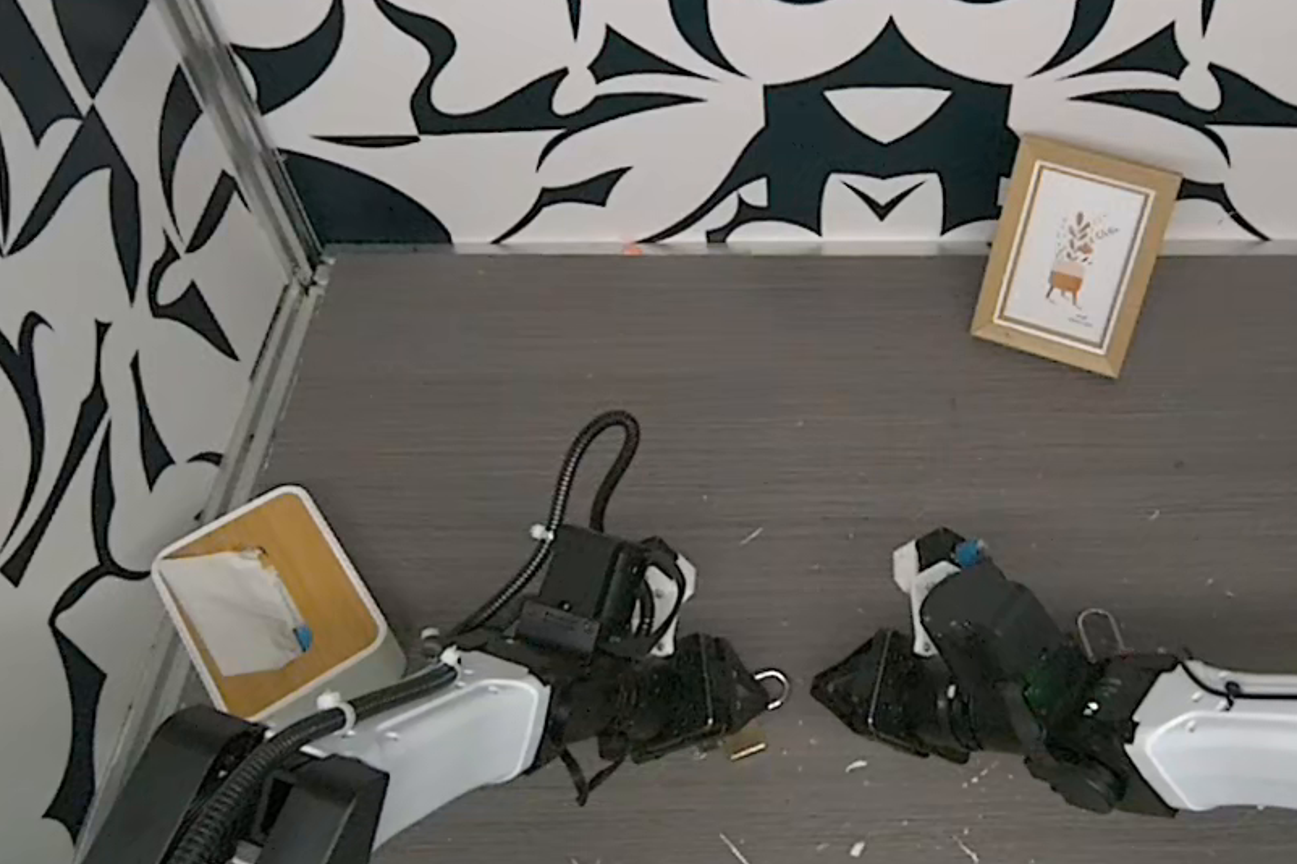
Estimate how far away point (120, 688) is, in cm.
96.4
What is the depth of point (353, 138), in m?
1.178
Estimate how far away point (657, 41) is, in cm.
110.5
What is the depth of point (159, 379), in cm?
102.4
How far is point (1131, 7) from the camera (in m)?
1.086
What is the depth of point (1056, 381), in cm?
114.1
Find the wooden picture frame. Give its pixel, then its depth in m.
(1069, 238), 1.118 m
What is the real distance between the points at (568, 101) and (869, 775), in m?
0.665
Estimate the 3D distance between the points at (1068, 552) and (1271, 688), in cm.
42.6
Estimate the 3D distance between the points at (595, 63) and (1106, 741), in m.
0.764
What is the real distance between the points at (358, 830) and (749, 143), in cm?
83.1
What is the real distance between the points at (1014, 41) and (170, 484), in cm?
83.0
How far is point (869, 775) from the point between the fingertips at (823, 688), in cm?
8.1
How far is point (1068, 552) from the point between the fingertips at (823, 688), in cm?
25.8
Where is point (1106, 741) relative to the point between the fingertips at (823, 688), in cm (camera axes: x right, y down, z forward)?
15.0, -3.0, -23.1
